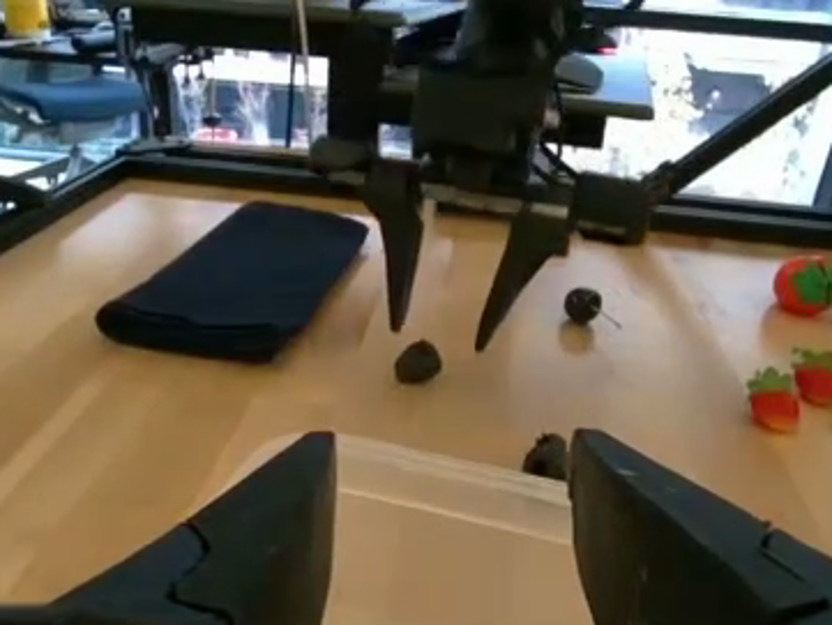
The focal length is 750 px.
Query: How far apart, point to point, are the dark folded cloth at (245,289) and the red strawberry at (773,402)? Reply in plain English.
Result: As the crow flies, the dark folded cloth at (245,289) to the red strawberry at (773,402) is 0.339 m.
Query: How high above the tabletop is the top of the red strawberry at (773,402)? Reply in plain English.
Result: The top of the red strawberry at (773,402) is 0.024 m above the tabletop.
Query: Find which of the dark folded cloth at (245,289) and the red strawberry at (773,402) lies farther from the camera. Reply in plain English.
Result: Checking the dark folded cloth at (245,289) against the red strawberry at (773,402), the farther from the camera turns out to be the dark folded cloth.
